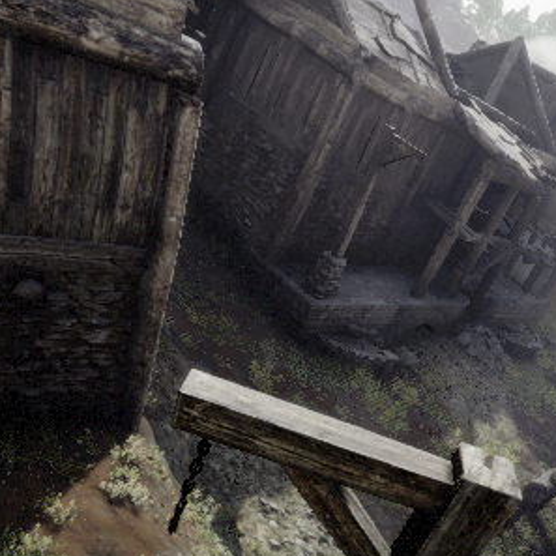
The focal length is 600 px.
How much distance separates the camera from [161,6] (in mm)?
7325

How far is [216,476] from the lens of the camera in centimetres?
1147

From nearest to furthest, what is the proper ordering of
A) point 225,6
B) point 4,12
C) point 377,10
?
1. point 4,12
2. point 377,10
3. point 225,6

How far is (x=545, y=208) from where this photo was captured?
1137 inches

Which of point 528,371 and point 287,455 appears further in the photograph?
point 528,371

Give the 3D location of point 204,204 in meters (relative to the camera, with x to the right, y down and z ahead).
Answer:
(-2.07, -2.03, 19.81)

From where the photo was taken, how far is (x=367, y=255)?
70.2ft

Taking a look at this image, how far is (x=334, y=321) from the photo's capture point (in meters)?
17.4

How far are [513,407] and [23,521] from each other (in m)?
18.2

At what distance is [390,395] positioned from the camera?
16.2 metres

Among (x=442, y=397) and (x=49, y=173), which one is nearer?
(x=49, y=173)

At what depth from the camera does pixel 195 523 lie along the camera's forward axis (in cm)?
976

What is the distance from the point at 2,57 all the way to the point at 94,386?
438 cm

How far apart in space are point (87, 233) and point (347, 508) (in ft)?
20.2

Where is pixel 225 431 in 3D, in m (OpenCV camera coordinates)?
(-0.21, 0.64, 2.47)

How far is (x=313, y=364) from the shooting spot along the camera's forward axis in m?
16.3

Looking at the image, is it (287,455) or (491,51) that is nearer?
(287,455)

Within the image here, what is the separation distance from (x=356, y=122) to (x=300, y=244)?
376 cm

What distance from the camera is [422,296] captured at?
20.5 metres

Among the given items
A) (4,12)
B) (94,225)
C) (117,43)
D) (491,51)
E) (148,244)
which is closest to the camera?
(4,12)

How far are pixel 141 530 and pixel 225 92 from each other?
572 inches

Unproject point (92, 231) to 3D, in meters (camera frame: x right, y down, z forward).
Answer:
(-2.18, -0.47, 8.01)

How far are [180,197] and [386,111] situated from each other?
11306mm
